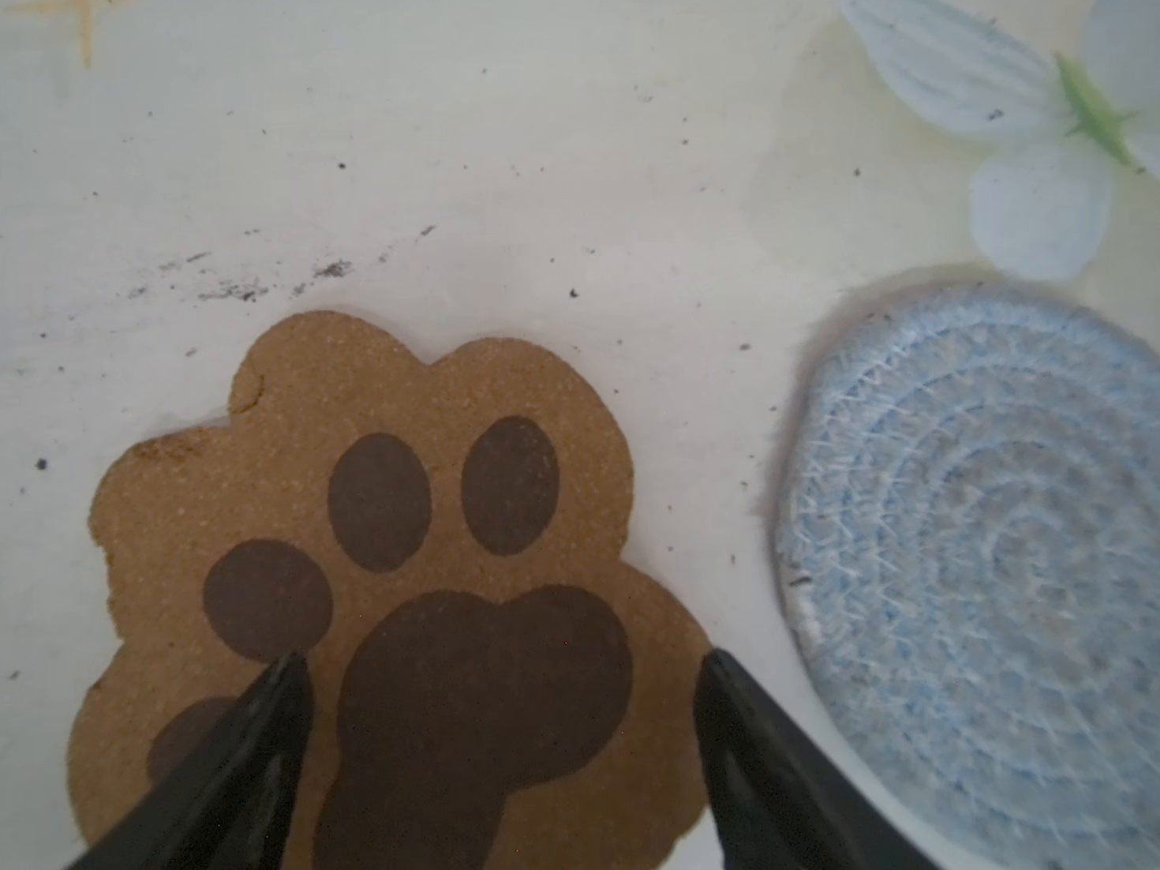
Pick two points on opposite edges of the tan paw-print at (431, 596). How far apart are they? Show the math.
Physical size ≈ 10.8 cm
Edges: (111, 588), (678, 603)
Size in pixels = √((678 - 111)² + (603 - 588)²) = 567 px
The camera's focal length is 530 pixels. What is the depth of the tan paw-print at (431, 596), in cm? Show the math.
Depth = focal length × physical size / size in pixels = 530 × 10.8 / 567 = 10.1 cm
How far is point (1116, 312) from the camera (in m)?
0.125
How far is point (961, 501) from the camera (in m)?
0.111
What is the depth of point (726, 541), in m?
0.112
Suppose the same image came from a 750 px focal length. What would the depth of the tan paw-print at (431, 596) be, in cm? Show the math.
Depth = focal length × physical size / size in pixels = 750 × 10.8 / 567 = 14.3 cm
